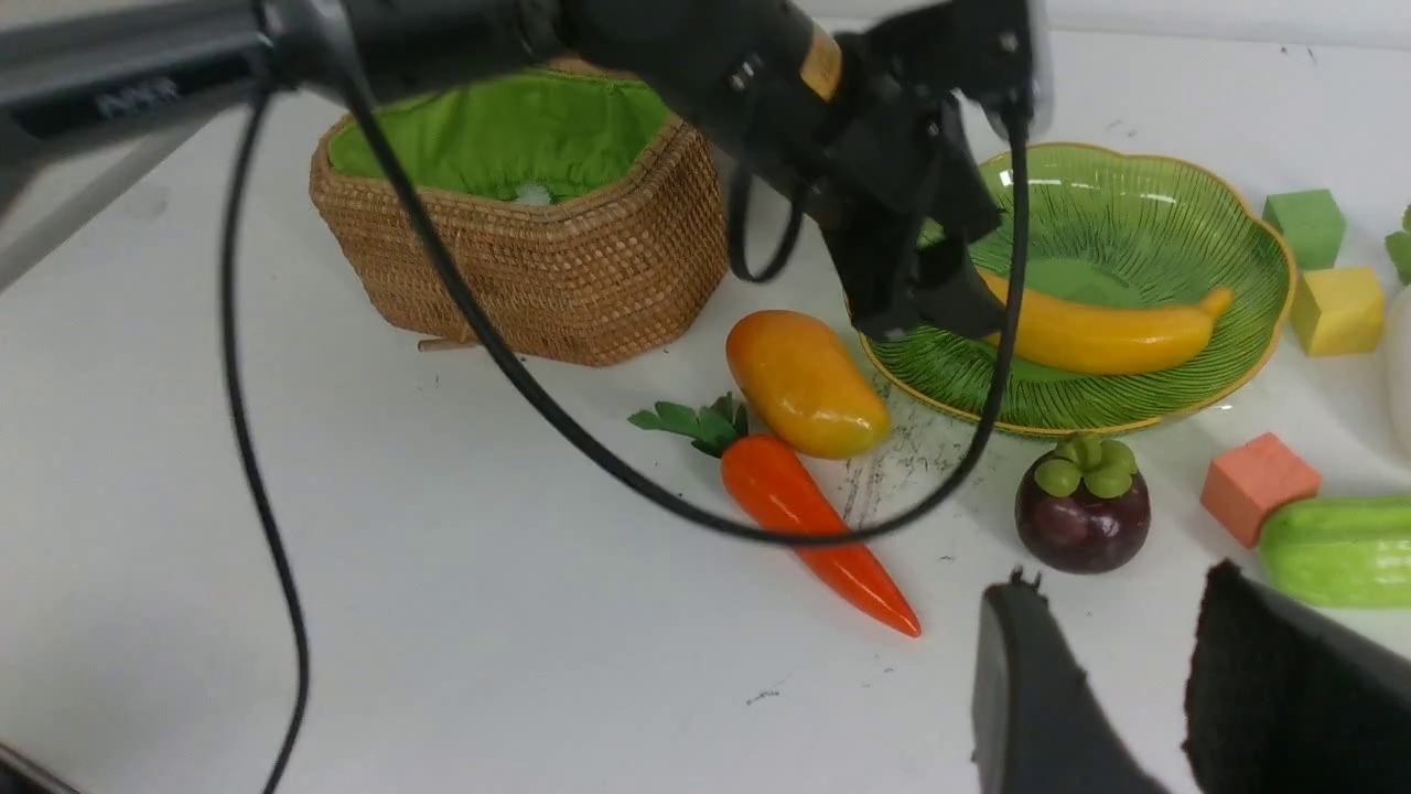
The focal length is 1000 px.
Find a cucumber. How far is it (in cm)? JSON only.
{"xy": [1335, 542], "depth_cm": 44.8}
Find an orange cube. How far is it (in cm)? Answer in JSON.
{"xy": [1261, 478], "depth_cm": 48.4}
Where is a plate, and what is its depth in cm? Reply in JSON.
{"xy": [1149, 235], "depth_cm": 63.9}
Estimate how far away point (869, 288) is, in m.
0.41
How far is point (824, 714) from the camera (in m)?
0.49
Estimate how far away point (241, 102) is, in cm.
31.7
